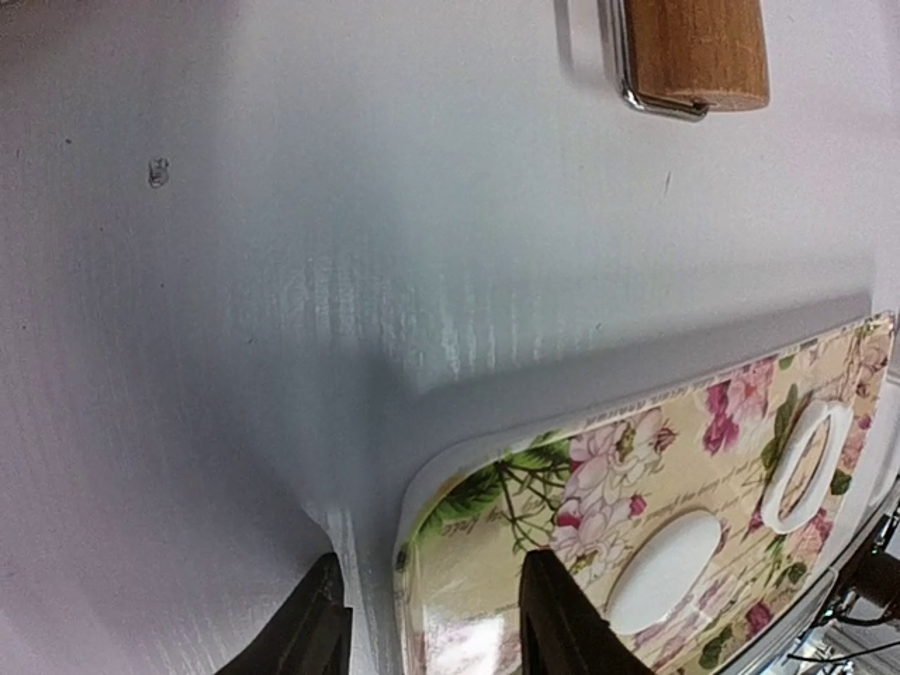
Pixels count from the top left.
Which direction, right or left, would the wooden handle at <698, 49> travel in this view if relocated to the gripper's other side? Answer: left
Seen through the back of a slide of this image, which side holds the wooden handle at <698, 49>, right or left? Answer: left
